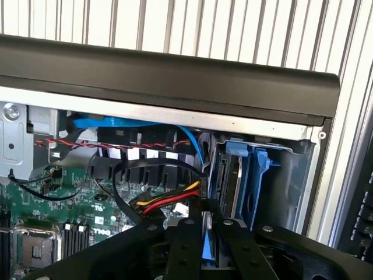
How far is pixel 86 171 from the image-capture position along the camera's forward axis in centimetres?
32.8

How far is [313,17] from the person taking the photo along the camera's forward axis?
0.298 metres

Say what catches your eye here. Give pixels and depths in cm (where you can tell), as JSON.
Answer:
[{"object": "disk", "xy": [227, 181], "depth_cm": 18.1}, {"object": "blue data cable", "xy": [117, 122]}, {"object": "looping black cable", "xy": [117, 195]}, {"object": "motherboard", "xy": [35, 204], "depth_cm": 34.2}]

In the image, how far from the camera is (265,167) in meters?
0.183

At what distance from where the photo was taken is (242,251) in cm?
8.3

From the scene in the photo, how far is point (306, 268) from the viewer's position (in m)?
0.087

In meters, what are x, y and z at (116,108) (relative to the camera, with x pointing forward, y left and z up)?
(0.162, 0.049, 0.024)

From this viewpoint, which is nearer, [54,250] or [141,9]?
[141,9]

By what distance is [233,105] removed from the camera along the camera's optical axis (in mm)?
155

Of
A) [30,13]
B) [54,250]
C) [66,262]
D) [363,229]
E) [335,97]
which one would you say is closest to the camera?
[66,262]

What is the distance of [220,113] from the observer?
15.9 cm

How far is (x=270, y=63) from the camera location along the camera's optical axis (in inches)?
12.27

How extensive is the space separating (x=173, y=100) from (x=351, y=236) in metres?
0.328

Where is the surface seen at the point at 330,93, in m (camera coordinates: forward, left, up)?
(0.149, -0.095, 0.032)

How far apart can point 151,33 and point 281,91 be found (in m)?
0.232

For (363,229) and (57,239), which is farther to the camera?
(57,239)

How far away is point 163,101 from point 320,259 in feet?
0.401

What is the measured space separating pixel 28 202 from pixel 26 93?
250 millimetres
